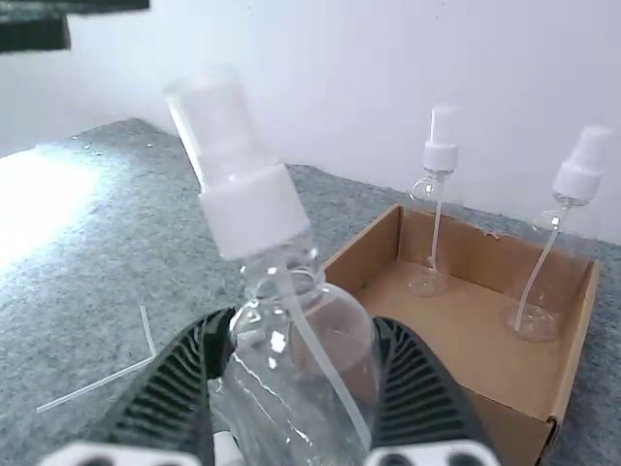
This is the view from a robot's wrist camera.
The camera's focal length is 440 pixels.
(1) Quick check: how far is point 27,296 from point 539,176? Use metres.
Solution: Somewhere around 0.46 metres.
(2) Quick check: how far is point 42,415 from point 578,319? Use metres.
Solution: Somewhere around 0.31 metres.
(3) Quick check: how far is point 463,321 from point 583,436? Use metres.
Solution: Somewhere around 0.10 metres.
(4) For this image, determine the depth of point 22,360. Use metres.
Solution: 0.30 metres.
(5) Which of point 583,436 or point 463,321 is the shorter distance from the camera?
Solution: Point 583,436 is nearer the lens.
(6) How far off is point 539,176 from whoever took this picture? Use metres.
Solution: Approximately 0.42 metres.
(7) From where the camera sits, does point 27,296 lie nearer than point 578,319? Write 1 for yes and 0 for no.
Solution: 0
(8) does the camera sit more than 0.1 metres from point 42,415
Write 1 for yes and 0 for no.
Solution: 1
